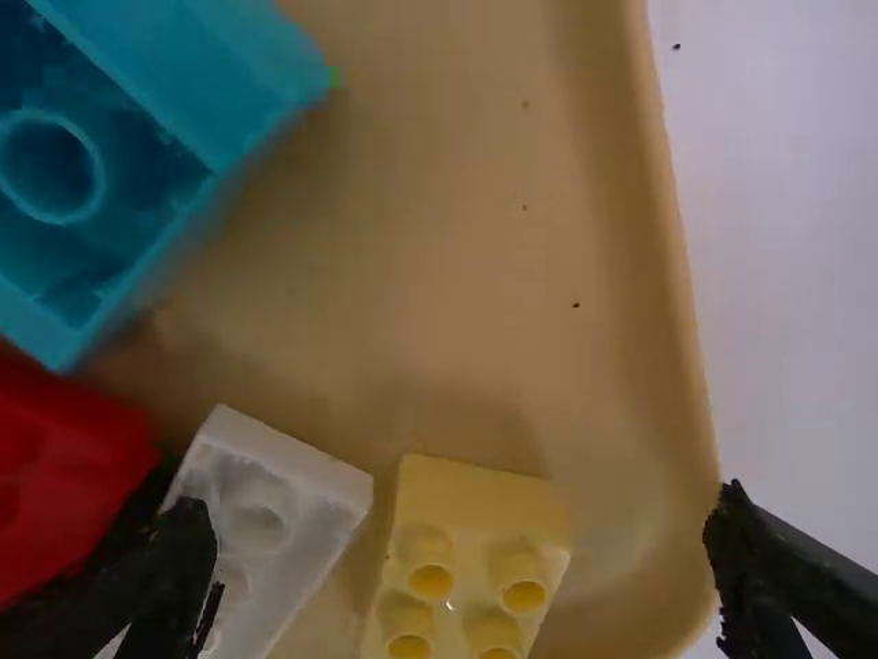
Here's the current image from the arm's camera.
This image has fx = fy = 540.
<question>I need the offset from my fingertips to the teal block at (137,136) along my own left/right, up/down and forward/back axes. I need it in cm. Roughly is fine.</question>
<answer>4 cm left, then 7 cm up, then 0 cm forward</answer>
<question>how far is the hand from the white block at (261,527) at the finger tips
I need it in cm. Roughly is fine.</question>
<answer>3 cm</answer>
<question>What two moves in the plane perpendicular to the gripper's axis would put the TCP in line with the red block at (63,472) (cm)? Roughly is fine.</question>
<answer>6 cm left, then 2 cm up</answer>
